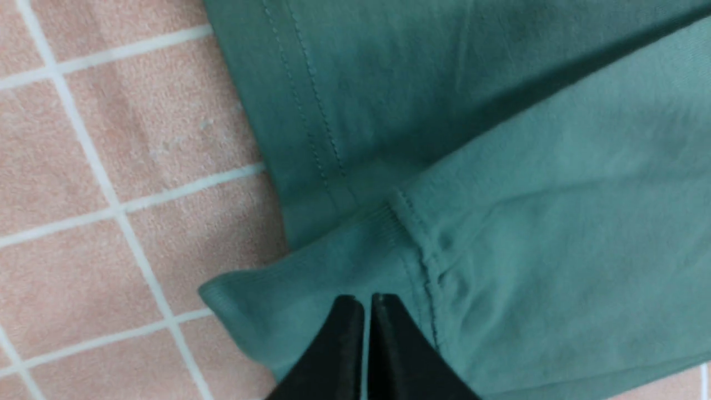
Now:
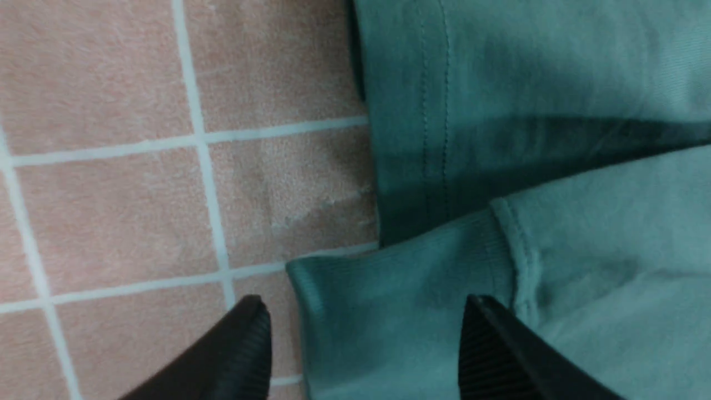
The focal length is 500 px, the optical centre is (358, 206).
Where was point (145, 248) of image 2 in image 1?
[26, 192]
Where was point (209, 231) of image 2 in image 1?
[86, 166]
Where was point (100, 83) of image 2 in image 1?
out of view
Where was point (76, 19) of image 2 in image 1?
out of view
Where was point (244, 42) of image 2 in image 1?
out of view
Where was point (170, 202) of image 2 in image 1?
[39, 141]
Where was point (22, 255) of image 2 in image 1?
out of view
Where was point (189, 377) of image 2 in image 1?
on the gripper
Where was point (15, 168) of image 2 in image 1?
out of view
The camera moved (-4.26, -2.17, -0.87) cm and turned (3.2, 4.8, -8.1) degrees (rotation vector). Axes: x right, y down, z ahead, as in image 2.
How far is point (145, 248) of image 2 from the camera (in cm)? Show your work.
In image 1: (26, 192)
Lens distortion: small
With the camera's turn undone = (26, 192) rotated by (-3.2, -4.8, 8.1) degrees = (-33, 167)
Shift in x = -33 - 145 = -178 px
Pixels from centre = -33 - 358 = -391 px
Depth = (focal length · move right - pixels from centre · move ahead) / shift = (500 · (-4.26) - (-391) · (-0.87)) / (-178) = (-2130 - 340.17) / (-178) = -2470.17 / (-178) = 13.9 cm
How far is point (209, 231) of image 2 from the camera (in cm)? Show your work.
In image 1: (86, 166)
Lens distortion: small
With the camera's turn undone = (86, 166) rotated by (-3.2, -4.8, 8.1) degrees = (38, 150)
Shift in x = 38 - 209 = -171 px
Pixels from centre = 38 - 358 = -320 px
Depth = (focal length · move right - pixels from centre · move ahead) / shift = (500 · (-4.26) - (-320) · (-0.87)) / (-171) = (-2130 - 278.4) / (-171) = -2408.4 / (-171) = 14.1 cm
